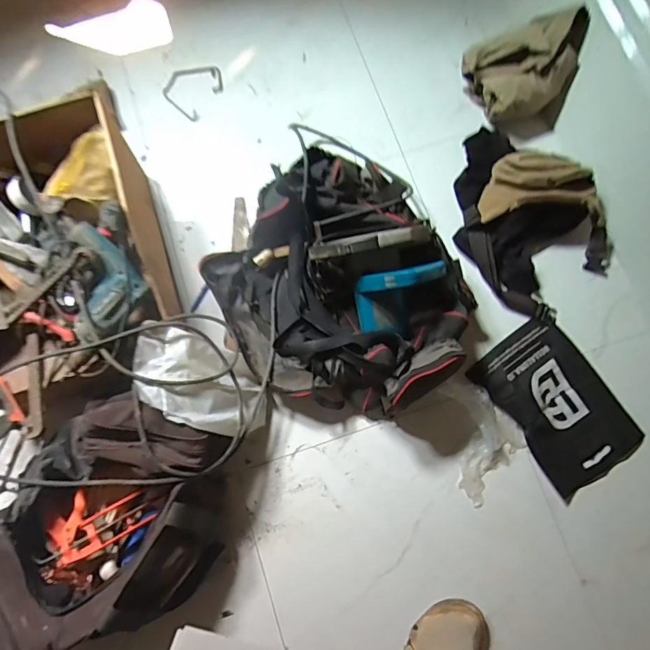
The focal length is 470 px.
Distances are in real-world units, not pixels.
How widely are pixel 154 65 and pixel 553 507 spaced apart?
4.499 feet

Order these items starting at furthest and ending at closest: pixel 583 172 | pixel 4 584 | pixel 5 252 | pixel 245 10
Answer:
pixel 245 10 > pixel 583 172 > pixel 5 252 > pixel 4 584

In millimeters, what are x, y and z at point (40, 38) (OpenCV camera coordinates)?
(-717, -722, 1195)

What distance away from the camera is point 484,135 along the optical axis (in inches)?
45.96

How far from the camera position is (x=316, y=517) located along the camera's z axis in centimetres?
96.8

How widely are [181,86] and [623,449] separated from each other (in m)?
1.316

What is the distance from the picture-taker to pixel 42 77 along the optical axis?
116.0cm

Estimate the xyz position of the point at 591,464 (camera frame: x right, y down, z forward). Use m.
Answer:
(0.554, 0.290, 0.983)

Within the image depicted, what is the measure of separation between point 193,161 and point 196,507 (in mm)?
792

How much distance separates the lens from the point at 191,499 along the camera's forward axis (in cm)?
82.7

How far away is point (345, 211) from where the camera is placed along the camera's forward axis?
98.9 cm

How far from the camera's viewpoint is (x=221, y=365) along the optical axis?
915 mm

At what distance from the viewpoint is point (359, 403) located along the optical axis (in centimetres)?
101.1

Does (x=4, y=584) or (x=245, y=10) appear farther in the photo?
(x=245, y=10)

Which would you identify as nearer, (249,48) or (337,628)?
(337,628)

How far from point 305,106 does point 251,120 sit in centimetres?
13.7

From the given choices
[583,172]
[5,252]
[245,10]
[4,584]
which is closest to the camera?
[4,584]

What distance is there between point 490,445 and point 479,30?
1036 mm

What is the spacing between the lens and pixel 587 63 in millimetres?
1080

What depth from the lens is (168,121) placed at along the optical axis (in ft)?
3.815

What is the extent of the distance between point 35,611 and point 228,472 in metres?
0.377

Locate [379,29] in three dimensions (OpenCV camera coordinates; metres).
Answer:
(0.139, -0.758, 1.212)
